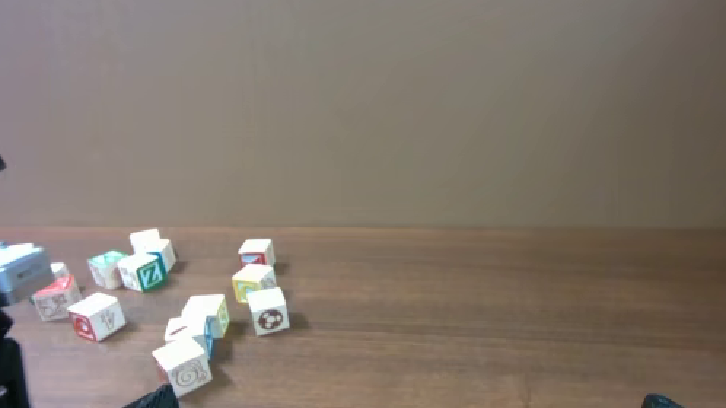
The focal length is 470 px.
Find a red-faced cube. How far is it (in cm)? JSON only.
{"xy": [96, 315], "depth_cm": 42.1}
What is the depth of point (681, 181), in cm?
58.4
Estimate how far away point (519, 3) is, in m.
0.507
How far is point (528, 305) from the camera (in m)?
0.459
